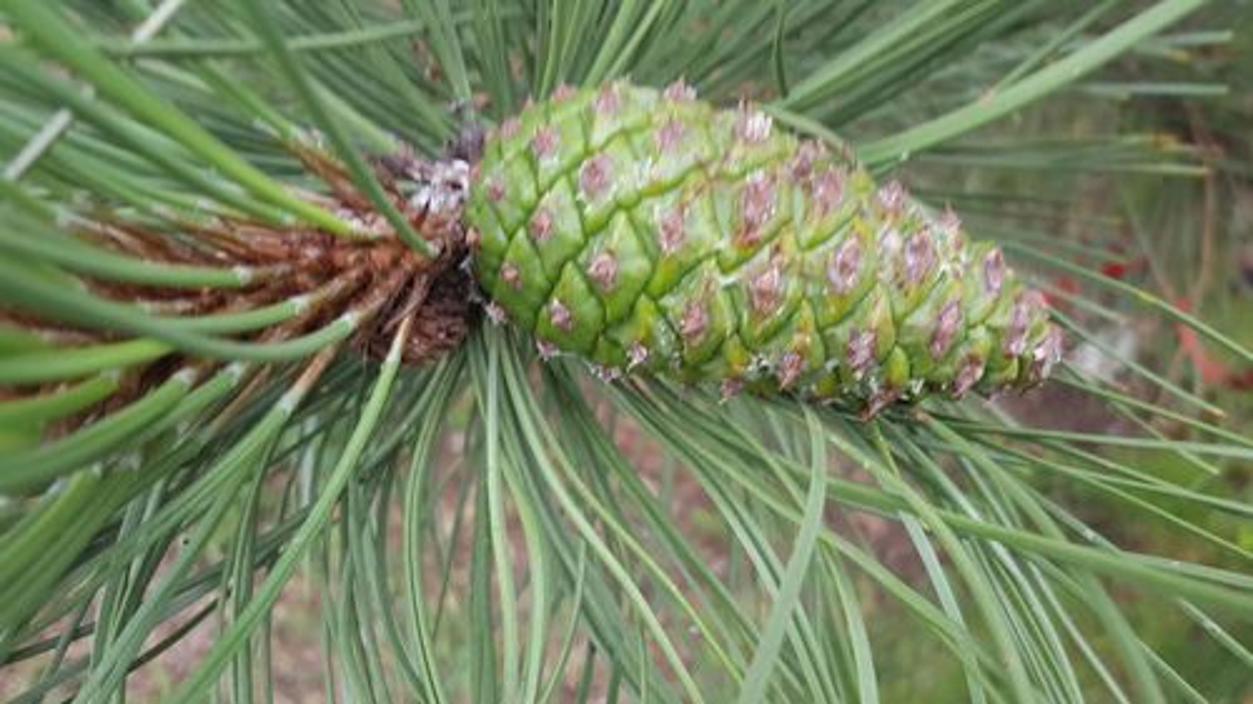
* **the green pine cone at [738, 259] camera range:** 33.2 cm.
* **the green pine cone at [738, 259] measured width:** 4.1 cm.
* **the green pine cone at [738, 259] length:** 9.2 cm.
